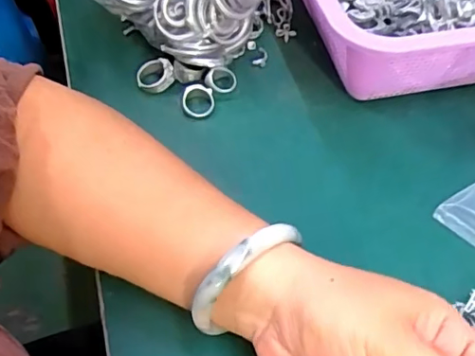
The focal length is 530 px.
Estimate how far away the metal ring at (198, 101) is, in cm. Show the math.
Endpoints: (198, 83), (198, 119)
Physical size ≈ 2.7 cm
Size in pixels = 119 − 83 = 36 px
Distance from the camera = focal length × physical size / size in pixels = 530 × 2.7 / 36 = 39.8 cm
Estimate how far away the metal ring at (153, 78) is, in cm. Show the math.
Endpoints: (136, 77), (175, 77)
Physical size ≈ 3.0 cm
Size in pixels = 175 − 136 = 39 px
Distance from the camera = focal length × physical size / size in pixels = 530 × 3.0 / 39 = 40.8 cm
